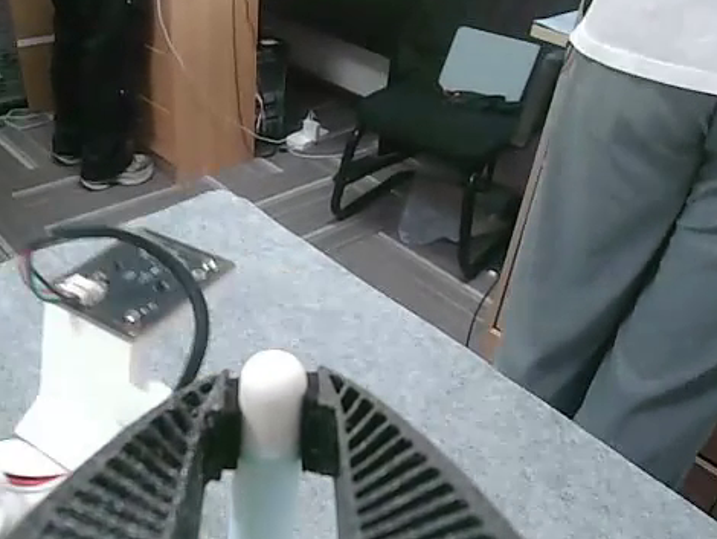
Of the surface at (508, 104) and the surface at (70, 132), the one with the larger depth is the surface at (70, 132).
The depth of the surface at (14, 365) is 0.55 meters.
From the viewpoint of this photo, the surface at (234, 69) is 2.09 meters away.
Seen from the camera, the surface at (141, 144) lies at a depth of 2.24 meters.
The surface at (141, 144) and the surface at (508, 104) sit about 1.18 meters from each other.
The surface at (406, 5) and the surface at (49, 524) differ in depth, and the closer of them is the surface at (49, 524).
